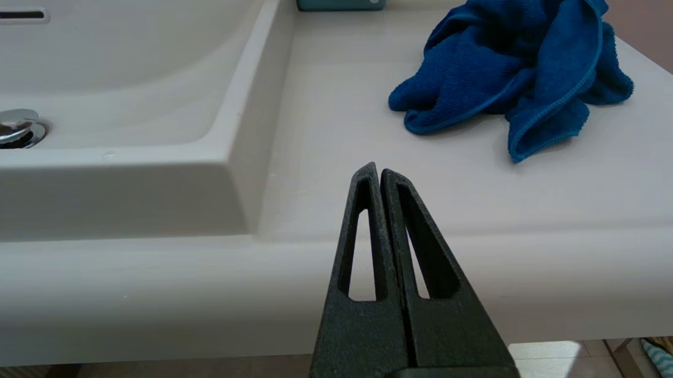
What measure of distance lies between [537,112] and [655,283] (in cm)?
12.3

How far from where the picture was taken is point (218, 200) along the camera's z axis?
8.30 inches

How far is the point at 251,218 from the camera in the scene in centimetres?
22.7

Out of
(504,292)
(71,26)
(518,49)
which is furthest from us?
(71,26)

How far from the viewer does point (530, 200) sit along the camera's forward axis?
0.806ft

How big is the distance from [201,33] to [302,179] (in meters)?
0.282

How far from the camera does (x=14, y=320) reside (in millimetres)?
207

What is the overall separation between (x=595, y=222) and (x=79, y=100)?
54.6cm

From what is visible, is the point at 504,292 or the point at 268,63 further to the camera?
the point at 268,63

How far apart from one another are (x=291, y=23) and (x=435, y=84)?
0.727 ft

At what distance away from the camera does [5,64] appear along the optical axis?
476 mm

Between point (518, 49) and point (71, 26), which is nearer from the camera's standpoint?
point (518, 49)

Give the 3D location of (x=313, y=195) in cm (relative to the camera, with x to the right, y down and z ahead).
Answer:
(-1.5, 0.5, 25.8)

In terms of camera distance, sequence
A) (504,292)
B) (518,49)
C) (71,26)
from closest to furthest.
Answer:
(504,292)
(518,49)
(71,26)

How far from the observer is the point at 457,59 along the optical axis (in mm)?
315

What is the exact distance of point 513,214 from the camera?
238 mm

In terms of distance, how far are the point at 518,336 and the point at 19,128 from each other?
0.504 metres

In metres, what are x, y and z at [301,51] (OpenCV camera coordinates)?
(-0.037, -0.147, 0.421)

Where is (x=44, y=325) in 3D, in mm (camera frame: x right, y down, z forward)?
(-152, 72, 209)

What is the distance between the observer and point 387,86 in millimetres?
362

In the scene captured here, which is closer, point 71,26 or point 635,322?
point 635,322

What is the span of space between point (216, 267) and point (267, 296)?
3.1 centimetres

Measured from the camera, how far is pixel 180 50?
462mm
